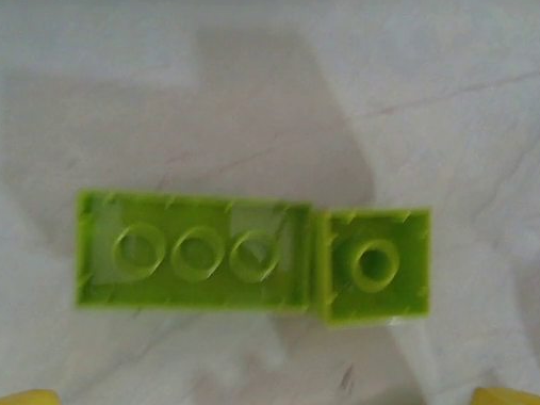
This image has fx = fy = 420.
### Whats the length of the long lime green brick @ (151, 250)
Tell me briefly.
Roughly 2.5 in at its longest.

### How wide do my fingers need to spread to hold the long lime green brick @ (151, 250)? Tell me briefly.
About 1.2 in, judging by the image.

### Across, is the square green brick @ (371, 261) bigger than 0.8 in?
yes

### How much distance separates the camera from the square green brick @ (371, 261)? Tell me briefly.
It's about 4.7 in away.

